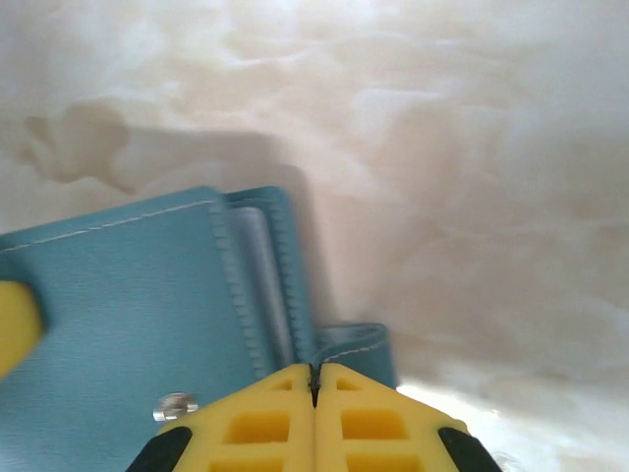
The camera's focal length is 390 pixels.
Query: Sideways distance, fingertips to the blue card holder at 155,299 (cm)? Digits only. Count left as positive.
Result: 4.0
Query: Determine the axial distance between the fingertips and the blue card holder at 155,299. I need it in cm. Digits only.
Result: 1.2
